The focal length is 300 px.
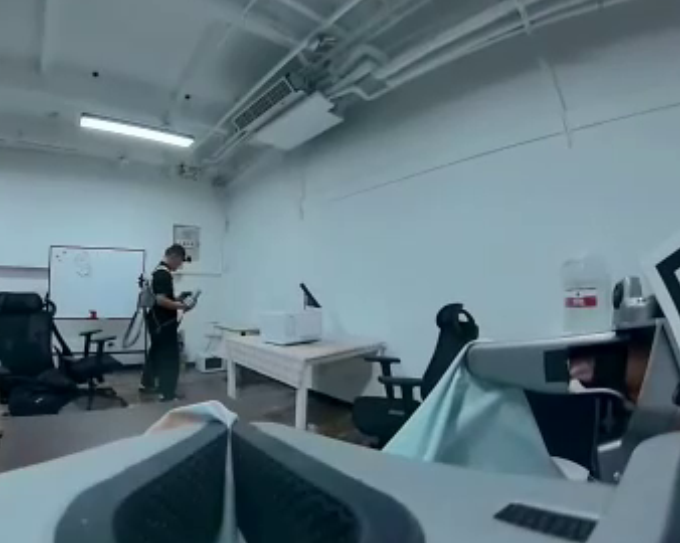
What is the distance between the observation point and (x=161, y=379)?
254.0 cm

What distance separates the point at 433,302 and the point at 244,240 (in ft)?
9.204

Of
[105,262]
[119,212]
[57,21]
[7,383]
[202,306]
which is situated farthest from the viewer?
[202,306]

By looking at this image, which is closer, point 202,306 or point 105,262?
point 105,262

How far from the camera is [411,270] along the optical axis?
265.0 cm

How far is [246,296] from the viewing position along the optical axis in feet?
13.581

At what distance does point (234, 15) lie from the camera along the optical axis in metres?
1.811

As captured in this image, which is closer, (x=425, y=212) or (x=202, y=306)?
(x=425, y=212)

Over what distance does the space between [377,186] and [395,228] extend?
443 millimetres

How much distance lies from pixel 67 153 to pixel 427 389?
185.36 inches

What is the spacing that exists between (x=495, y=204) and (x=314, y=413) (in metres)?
2.296

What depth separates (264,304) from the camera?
3878 millimetres

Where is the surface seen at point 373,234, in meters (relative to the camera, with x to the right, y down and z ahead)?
(0.307, -0.338, 2.898)

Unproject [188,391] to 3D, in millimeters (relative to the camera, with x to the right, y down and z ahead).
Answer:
(-1644, 1403, 3017)

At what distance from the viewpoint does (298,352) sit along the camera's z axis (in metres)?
2.118

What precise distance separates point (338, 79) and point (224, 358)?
3.692 m

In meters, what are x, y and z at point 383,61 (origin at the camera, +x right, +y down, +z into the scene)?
(0.443, -1.647, 2.263)

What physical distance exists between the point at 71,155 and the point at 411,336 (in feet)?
14.865

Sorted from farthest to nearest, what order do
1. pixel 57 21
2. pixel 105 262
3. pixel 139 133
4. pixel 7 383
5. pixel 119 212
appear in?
1. pixel 119 212
2. pixel 105 262
3. pixel 139 133
4. pixel 57 21
5. pixel 7 383

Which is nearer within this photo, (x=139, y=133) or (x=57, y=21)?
(x=57, y=21)

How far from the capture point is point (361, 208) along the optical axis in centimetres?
298.8

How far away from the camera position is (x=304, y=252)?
3.457 meters

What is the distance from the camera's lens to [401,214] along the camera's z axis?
2.717 m
